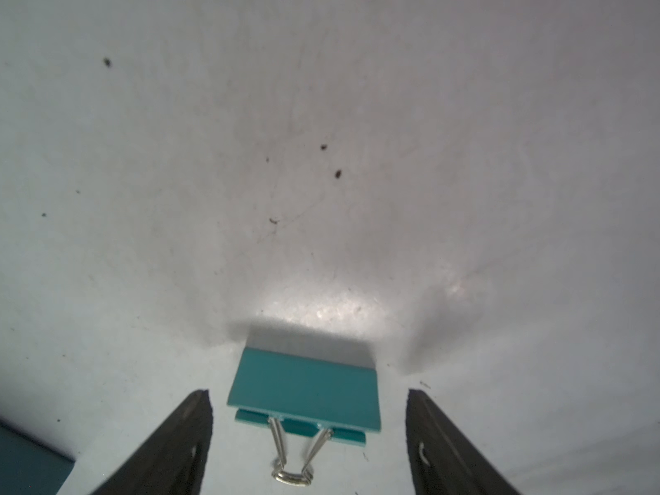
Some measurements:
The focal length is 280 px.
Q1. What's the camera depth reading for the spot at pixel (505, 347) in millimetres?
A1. 97 millimeters.

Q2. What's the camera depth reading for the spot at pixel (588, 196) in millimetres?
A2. 76 millimeters.

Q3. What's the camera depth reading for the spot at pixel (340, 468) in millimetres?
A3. 134 millimeters.

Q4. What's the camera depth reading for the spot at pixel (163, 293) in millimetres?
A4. 95 millimeters.

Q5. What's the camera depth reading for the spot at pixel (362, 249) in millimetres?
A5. 85 millimeters.

